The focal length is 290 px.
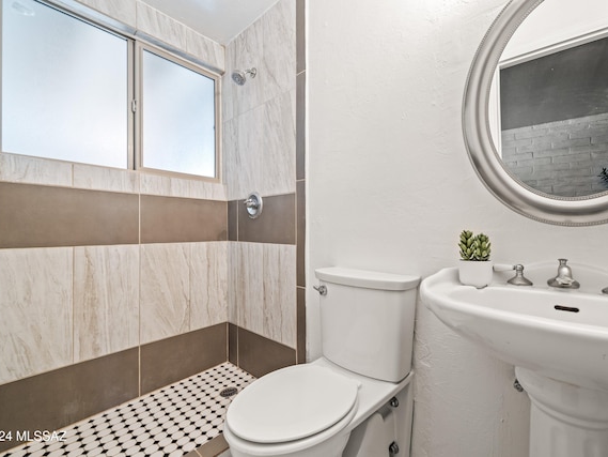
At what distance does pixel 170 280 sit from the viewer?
5.42ft

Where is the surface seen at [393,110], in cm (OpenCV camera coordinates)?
(34, -45, 108)

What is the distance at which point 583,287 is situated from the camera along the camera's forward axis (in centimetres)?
70

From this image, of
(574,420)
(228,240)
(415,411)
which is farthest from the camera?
(228,240)

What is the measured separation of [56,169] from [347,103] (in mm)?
1317

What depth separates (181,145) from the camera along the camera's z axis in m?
1.82

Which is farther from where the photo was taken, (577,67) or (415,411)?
(415,411)

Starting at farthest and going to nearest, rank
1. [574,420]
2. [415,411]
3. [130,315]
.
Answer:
[130,315] → [415,411] → [574,420]

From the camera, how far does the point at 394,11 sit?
3.50ft

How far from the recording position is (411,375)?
1.03 m

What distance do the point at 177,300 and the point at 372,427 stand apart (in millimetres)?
1226

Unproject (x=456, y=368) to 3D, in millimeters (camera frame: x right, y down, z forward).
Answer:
(506, 462, 928)

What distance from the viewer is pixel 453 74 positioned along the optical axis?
0.93 metres

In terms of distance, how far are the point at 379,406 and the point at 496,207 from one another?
0.71 meters

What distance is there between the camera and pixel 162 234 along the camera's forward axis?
64.3 inches

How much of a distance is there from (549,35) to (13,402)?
225 cm

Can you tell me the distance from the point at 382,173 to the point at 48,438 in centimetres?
177

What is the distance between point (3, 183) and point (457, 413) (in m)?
1.90

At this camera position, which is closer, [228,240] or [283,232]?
[283,232]

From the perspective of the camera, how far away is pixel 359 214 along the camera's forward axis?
1.19 metres

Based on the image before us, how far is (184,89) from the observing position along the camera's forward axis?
1.85 m

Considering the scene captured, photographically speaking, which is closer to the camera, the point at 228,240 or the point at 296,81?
the point at 296,81

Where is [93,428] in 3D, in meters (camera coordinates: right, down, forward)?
(-0.93, 0.89, 1.31)
